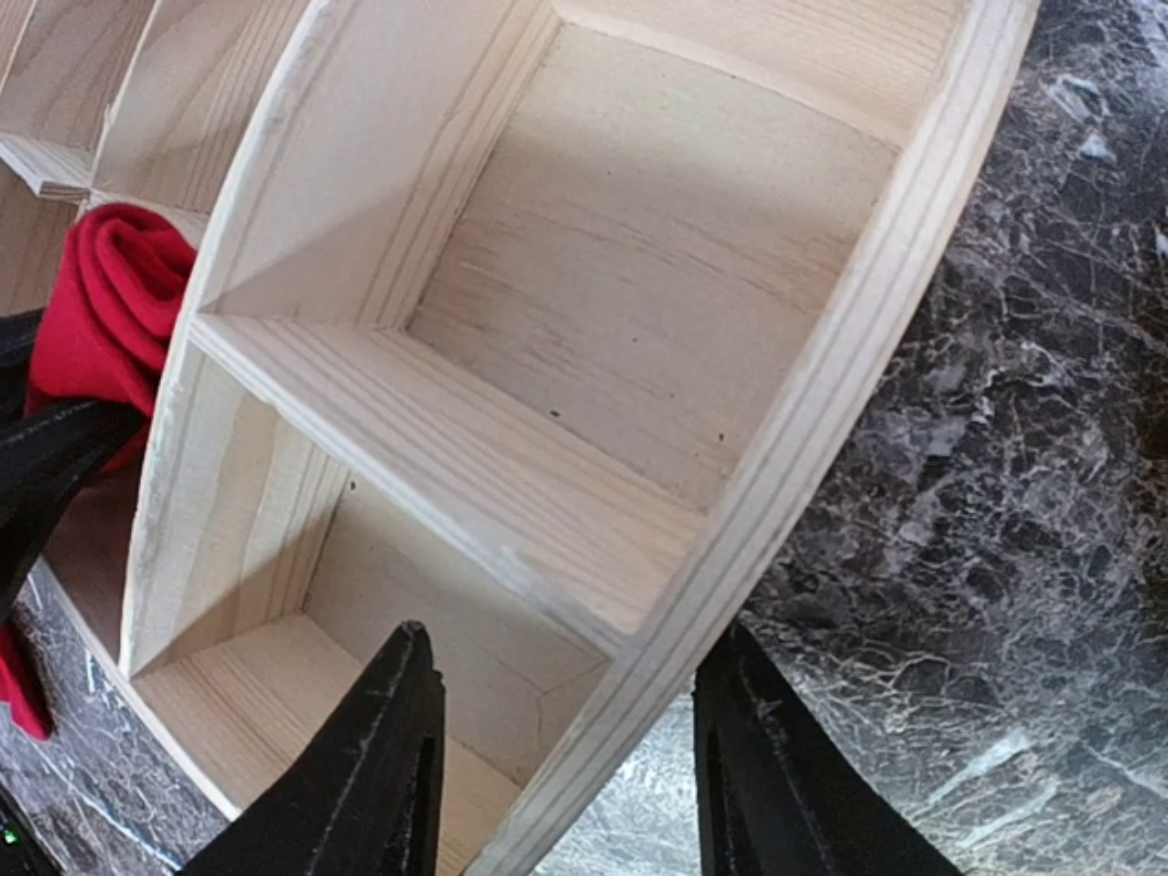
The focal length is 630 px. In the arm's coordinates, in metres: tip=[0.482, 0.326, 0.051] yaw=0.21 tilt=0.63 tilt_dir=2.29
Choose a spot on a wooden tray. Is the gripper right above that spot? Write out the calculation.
Wooden tray: at (561, 274)
Going straight down, the gripper lands at: (634, 594)
Offset right in the image ≈ -0.012 m
Offset up in the image ≈ 0.057 m
Image right, in the arm's axes = (cos(yaw), sin(yaw)) = (cos(0.21), sin(0.21)) = (0.978, 0.208)
Image up, in the arm's axes = (-sin(yaw), cos(yaw)) = (-0.208, 0.978)
Move = offset right × image right + offset up × image up = -0.012 × (0.978, 0.208) + 0.057 × (-0.208, 0.978) = (-0.024, 0.053) m
Goal = tip + move = (0.482, 0.326) + (-0.024, 0.053) = (0.458, 0.379) m
Length of the move = √((-0.024)² + 0.053²) = 0.058 m
Lined up (within 0.02 m)? 0.058 ≥ 0.02, so no
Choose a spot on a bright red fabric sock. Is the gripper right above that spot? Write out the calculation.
Bright red fabric sock: at (103, 338)
Going straight down, the gripper lands at: (634, 594)
Offset right in the image ≈ -0.066 m
Offset up in the image ≈ 0.045 m
Image right, in the arm's axes = (cos(yaw), sin(yaw)) = (cos(0.21), sin(0.21)) = (0.978, 0.208)
Image up, in the arm's axes = (-sin(yaw), cos(yaw)) = (-0.208, 0.978)
Move = offset right × image right + offset up × image up = -0.066 × (0.978, 0.208) + 0.045 × (-0.208, 0.978) = (-0.074, 0.030) m
Goal = tip + move = (0.482, 0.326) + (-0.074, 0.030) = (0.408, 0.356) m
Length of the move = √((-0.074)² + 0.030²) = 0.080 m
Lined up (within 0.02 m)? 0.080 ≥ 0.02, so no
